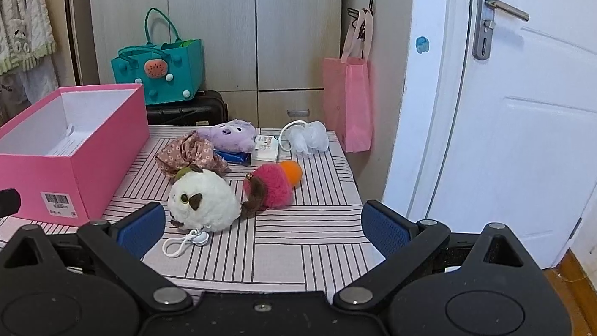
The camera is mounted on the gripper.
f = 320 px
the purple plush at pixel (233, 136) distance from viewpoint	50.6 centimetres
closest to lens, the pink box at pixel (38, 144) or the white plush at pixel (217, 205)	the white plush
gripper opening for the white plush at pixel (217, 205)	7.9 centimetres
